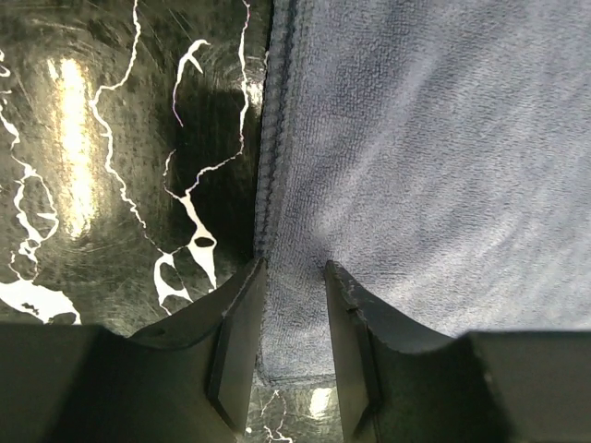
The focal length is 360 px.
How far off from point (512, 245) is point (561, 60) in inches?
3.41

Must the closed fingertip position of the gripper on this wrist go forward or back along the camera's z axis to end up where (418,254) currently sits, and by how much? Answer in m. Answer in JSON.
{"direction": "forward", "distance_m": 0.019}

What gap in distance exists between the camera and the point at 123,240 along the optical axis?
0.430 feet

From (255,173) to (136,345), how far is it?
3.94 inches

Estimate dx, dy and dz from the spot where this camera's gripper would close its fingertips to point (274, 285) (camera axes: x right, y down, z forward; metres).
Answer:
(-0.008, 0.007, 0.008)

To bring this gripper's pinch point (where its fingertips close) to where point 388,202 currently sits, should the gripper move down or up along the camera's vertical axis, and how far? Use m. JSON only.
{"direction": "up", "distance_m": 0.029}

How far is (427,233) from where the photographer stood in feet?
0.540

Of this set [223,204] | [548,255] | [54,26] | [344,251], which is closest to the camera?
[54,26]

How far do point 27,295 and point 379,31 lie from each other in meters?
0.157

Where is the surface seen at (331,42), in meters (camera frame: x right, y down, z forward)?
(0.012, -0.062, 0.121)

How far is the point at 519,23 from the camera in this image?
5.34 inches

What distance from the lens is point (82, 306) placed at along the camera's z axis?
13.7 cm

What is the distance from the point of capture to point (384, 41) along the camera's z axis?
0.410 ft

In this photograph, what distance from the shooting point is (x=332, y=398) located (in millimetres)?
207

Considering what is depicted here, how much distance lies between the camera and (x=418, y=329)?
81 mm

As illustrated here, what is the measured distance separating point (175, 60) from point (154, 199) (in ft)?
0.155

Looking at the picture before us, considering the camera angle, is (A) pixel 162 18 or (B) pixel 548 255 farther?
(B) pixel 548 255

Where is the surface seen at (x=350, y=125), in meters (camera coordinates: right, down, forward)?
(0.020, -0.037, 0.135)

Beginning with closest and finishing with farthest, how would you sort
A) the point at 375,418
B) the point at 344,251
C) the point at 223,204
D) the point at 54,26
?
the point at 375,418, the point at 54,26, the point at 223,204, the point at 344,251

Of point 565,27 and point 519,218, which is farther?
point 519,218

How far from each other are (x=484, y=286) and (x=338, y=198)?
0.105 metres

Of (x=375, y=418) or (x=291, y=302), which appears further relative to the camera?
(x=291, y=302)

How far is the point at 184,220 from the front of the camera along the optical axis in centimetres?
13.4

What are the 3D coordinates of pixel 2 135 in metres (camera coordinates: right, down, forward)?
(-0.088, -0.027, 0.106)

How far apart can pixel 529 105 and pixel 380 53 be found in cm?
7.4

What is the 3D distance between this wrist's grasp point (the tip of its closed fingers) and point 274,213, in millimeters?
26

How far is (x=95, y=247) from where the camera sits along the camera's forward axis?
0.129m
